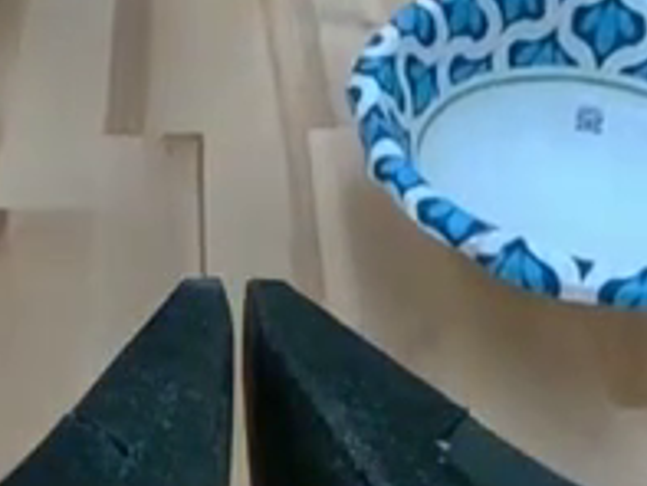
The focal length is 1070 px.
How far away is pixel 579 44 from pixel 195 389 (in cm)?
42.9

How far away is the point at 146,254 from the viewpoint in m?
0.405

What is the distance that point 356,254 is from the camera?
410mm

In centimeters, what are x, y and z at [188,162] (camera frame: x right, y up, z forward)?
(-5.7, 3.4, 44.2)

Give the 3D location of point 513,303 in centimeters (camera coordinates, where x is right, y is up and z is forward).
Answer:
(6.5, -2.1, 39.8)

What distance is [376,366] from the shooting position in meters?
0.087

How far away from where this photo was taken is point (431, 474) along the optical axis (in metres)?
0.070

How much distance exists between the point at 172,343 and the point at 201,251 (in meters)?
0.321

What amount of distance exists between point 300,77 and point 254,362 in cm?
40.2

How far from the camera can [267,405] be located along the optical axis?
0.090 m

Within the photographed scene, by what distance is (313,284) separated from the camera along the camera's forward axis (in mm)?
400

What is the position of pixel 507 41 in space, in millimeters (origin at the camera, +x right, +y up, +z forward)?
(78, 89, 477)

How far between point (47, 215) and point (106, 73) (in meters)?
0.094

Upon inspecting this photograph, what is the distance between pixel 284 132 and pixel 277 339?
370mm

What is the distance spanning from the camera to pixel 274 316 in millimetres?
96

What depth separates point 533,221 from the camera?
425 millimetres

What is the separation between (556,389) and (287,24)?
0.745 ft

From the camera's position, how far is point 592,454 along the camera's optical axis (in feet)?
1.177
